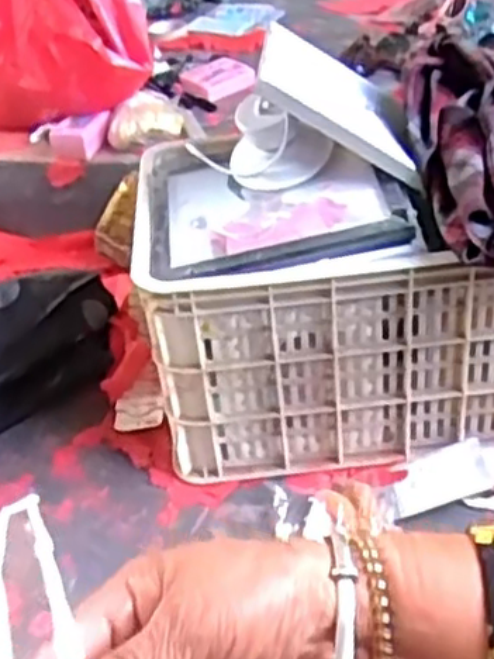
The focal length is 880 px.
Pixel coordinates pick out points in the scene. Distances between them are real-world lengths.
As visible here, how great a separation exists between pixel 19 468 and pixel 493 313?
0.65 m

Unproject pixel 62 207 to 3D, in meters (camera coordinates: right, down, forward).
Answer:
(-0.325, -0.215, 1.542)

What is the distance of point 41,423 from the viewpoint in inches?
49.21

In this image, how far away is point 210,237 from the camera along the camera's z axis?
1.01 meters

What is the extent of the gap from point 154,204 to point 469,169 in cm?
37.5

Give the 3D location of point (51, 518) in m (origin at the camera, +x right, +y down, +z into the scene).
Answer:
(-0.246, 0.237, 1.123)

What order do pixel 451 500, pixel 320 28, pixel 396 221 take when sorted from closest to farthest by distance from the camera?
pixel 396 221 → pixel 451 500 → pixel 320 28

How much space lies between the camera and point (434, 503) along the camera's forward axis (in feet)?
3.39

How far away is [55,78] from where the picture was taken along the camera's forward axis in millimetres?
1499

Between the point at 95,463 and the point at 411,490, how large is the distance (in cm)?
41.6

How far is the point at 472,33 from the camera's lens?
1729mm

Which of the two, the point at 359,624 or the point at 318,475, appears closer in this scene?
the point at 359,624

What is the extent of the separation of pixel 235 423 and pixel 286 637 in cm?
75.6

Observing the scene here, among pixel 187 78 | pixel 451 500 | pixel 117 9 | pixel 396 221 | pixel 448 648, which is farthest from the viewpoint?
pixel 187 78

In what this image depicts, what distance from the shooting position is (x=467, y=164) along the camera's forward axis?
0.91 m

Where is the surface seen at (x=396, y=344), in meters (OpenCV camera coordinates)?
(0.169, 0.016, 0.999)

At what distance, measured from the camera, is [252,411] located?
105.6 centimetres

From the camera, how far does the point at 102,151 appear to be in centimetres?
149.4

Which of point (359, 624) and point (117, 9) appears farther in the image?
point (117, 9)

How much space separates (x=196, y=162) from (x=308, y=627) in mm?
869

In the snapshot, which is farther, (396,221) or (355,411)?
(355,411)

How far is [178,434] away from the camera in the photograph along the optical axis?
1089 mm

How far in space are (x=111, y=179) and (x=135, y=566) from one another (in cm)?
123.1
